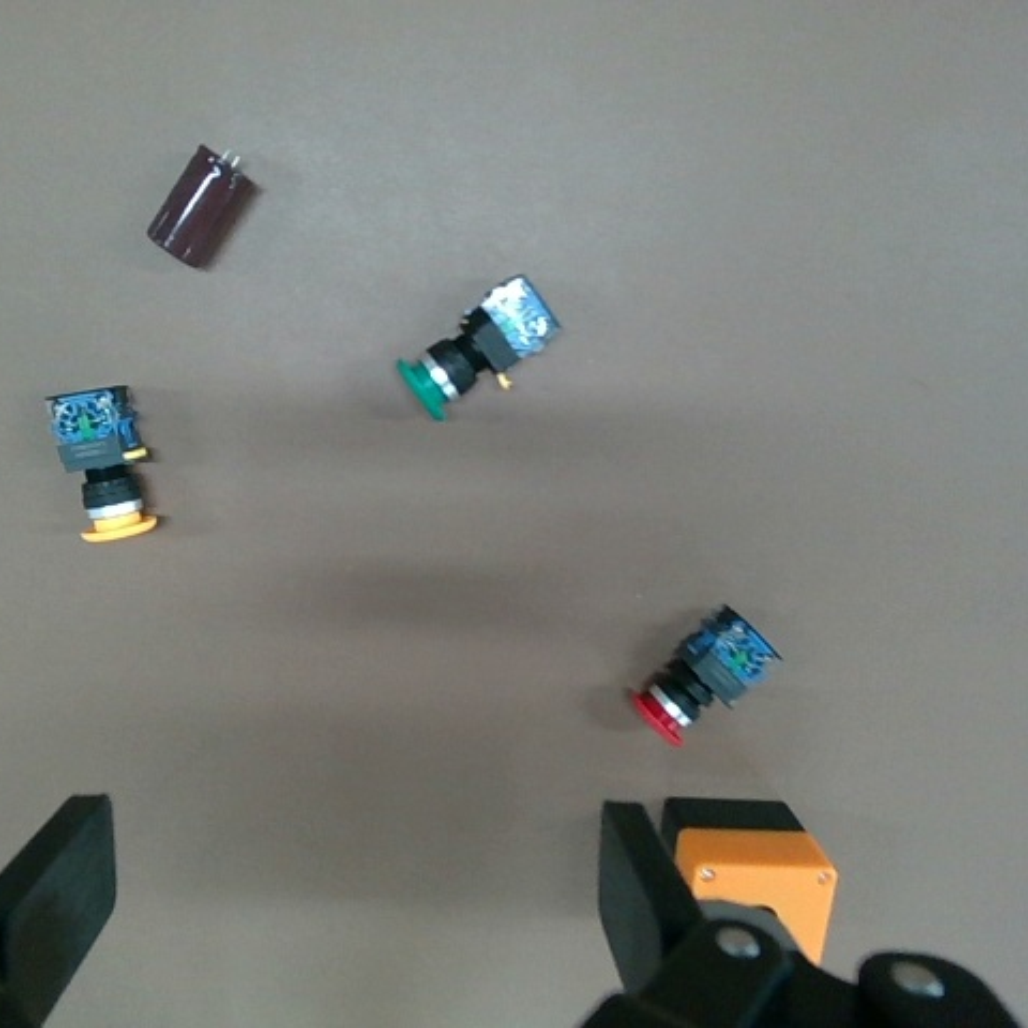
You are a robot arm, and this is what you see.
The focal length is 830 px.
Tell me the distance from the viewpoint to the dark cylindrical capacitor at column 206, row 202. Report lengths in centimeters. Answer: Around 39cm
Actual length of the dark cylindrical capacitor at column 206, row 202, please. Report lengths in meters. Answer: Around 0.05m
